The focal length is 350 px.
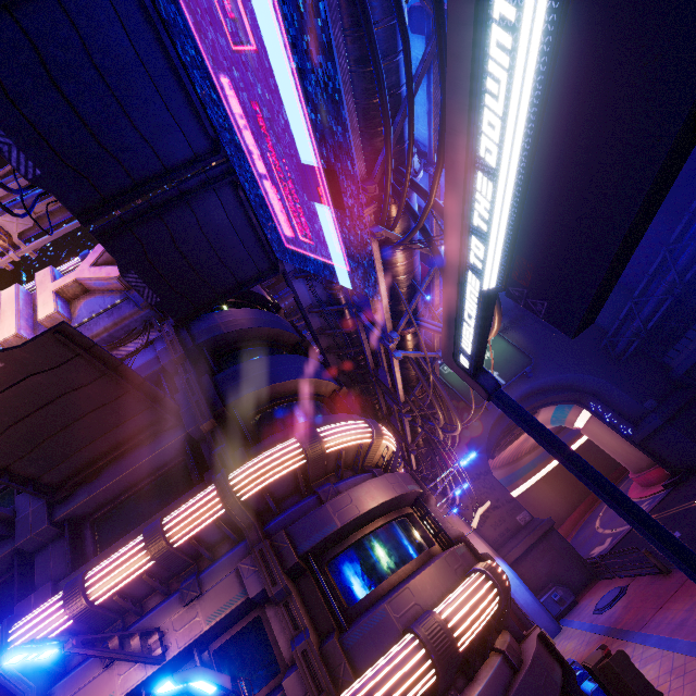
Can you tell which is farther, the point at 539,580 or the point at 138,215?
the point at 539,580

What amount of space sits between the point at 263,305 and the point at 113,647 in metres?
12.5

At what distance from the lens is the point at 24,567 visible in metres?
9.32

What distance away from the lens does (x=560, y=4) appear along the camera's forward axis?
1.87 m

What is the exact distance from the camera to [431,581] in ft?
24.9

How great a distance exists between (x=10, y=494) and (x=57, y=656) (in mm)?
6028

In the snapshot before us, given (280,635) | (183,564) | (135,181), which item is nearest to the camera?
(280,635)

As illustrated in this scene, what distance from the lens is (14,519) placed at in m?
9.54

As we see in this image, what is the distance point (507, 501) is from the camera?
26.5m

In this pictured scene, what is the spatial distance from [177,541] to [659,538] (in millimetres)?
8505

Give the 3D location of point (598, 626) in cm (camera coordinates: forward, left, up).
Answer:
(1575, -1134, -1262)

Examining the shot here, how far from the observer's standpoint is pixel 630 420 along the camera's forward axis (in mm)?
30328

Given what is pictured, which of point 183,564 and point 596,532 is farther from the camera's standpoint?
point 596,532

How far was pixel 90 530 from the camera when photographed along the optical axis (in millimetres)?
9641

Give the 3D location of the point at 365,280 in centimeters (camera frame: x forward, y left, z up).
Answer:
(937, -48, 183)

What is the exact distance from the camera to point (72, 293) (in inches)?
517

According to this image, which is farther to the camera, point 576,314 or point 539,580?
point 539,580

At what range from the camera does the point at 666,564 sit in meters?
16.6

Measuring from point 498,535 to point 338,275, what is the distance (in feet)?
80.9

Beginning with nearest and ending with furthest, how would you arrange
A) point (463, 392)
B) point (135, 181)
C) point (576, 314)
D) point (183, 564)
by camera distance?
point (576, 314) < point (183, 564) < point (135, 181) < point (463, 392)

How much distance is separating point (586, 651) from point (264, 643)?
1520cm

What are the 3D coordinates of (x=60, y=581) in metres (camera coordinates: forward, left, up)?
(8.59, 7.10, -5.76)

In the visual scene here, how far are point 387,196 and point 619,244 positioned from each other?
5441 mm
